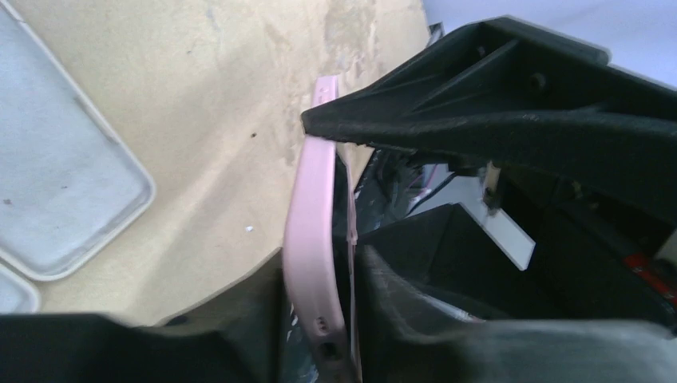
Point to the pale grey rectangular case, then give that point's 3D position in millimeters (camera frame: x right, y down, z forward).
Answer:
[56,183], at (-149, -6, 175)

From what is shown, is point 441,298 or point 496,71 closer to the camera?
point 496,71

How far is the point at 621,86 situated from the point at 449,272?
100mm

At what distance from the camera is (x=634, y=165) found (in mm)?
79

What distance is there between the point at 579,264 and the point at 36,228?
0.800ft

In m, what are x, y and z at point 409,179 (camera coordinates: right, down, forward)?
(0.102, -0.024, 0.538)

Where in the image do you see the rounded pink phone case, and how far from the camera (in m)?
[311, 231], 0.087 m

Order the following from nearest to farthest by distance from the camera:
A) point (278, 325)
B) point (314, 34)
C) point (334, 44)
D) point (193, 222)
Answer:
point (278, 325), point (193, 222), point (314, 34), point (334, 44)

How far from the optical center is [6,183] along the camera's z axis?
160 millimetres

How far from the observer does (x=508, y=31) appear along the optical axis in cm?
11.8

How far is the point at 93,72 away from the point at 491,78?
205mm

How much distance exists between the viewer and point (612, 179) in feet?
0.275

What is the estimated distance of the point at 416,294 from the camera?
3.56 inches

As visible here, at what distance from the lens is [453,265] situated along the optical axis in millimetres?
163

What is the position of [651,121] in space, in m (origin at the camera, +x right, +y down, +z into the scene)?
(0.069, -0.016, 0.076)

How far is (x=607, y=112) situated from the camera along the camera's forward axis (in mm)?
91

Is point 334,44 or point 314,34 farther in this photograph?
point 334,44

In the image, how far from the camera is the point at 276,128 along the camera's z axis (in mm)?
308

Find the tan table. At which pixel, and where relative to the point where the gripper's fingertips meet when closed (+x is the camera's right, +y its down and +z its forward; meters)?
(215, 96), offset (-0.088, -0.099, 0.107)
